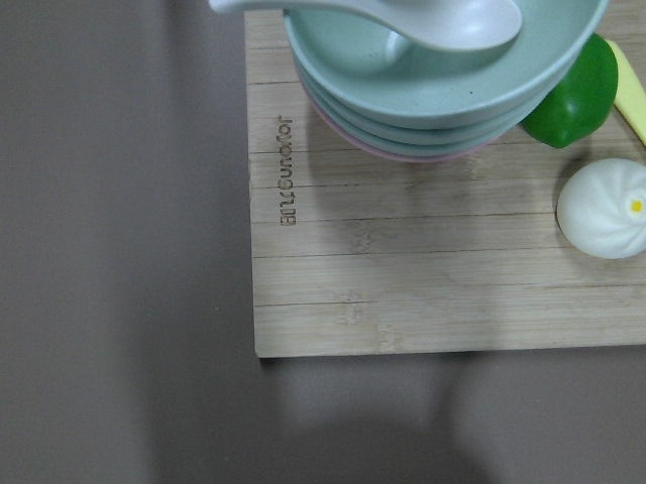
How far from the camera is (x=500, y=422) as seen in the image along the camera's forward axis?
30.8 cm

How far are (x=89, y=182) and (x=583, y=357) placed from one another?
13.87 inches

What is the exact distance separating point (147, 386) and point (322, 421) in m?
0.12

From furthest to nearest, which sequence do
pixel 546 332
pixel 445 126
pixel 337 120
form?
pixel 546 332 → pixel 337 120 → pixel 445 126

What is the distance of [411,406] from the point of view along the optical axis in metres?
0.31

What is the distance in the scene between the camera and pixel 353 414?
1.017 ft

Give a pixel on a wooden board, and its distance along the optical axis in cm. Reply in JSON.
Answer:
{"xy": [403, 252], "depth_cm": 29.7}

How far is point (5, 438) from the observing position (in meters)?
0.31

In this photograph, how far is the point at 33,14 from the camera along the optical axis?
1.058 feet

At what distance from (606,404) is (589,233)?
4.79 inches

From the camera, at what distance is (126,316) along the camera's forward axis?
315 millimetres

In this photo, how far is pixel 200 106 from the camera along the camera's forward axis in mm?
318

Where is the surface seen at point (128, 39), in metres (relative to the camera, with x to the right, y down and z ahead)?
(-0.135, -0.138, 0.321)

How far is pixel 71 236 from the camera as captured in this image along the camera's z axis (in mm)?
318

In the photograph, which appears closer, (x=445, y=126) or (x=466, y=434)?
(x=445, y=126)

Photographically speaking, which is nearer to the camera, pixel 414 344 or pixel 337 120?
pixel 337 120

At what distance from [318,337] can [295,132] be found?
0.434 ft

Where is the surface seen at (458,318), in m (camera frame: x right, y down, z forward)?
(0.085, 0.049, 0.297)
